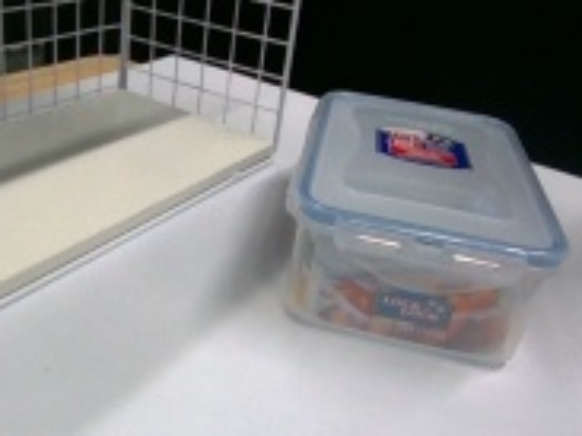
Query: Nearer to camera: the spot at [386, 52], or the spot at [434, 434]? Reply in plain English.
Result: The spot at [434, 434] is nearer.
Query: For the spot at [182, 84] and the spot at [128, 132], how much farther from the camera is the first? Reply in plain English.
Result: The spot at [182, 84] sits 163 millimetres further back.
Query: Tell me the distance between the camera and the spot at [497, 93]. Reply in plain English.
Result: Approximately 751 millimetres.
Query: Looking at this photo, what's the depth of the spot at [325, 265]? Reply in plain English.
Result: It's roughly 329 millimetres from the lens.
